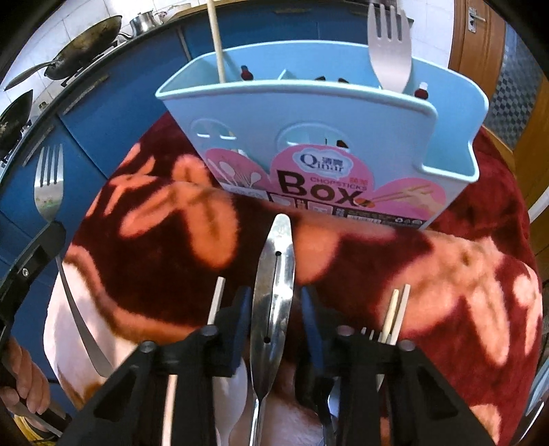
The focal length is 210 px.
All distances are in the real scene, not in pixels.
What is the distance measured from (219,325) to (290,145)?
9.2 cm

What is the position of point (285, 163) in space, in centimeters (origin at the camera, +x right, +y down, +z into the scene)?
(0.6, -4.2, 11.2)

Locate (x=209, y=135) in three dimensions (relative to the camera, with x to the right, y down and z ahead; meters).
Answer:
(-0.039, -0.062, 0.112)

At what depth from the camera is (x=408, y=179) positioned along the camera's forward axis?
0.09m

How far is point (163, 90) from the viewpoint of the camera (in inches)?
3.61

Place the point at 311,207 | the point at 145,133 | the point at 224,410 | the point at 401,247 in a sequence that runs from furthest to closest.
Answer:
the point at 145,133, the point at 311,207, the point at 401,247, the point at 224,410

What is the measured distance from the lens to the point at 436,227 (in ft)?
0.47

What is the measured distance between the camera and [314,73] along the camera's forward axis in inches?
4.14

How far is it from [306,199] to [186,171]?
0.15 meters

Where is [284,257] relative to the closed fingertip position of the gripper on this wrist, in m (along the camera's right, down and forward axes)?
(0.005, -0.025, 0.001)

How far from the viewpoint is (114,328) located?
128 millimetres

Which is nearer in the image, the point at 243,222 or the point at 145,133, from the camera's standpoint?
the point at 243,222

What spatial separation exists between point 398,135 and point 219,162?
0.11m

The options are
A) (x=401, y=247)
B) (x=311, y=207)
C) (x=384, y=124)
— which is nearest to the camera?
(x=384, y=124)

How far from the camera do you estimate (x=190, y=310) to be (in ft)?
0.42

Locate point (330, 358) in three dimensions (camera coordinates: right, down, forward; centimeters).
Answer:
(2.1, 4.5, 6.8)

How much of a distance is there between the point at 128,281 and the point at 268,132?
16.0 centimetres

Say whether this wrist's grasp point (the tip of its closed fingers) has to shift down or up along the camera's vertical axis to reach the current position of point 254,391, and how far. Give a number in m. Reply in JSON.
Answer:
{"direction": "down", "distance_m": 0.052}

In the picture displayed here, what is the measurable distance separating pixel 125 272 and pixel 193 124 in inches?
5.37

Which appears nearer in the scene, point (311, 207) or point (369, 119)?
point (369, 119)

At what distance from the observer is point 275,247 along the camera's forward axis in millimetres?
133

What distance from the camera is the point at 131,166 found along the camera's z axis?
239 mm

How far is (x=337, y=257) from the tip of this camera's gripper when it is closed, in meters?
0.05

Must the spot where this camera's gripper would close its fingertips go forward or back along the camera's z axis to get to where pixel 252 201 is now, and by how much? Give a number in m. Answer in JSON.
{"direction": "forward", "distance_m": 0.034}

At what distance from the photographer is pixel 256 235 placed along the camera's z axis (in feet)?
0.48

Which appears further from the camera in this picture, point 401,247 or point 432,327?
point 401,247

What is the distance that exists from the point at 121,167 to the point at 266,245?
0.27 metres
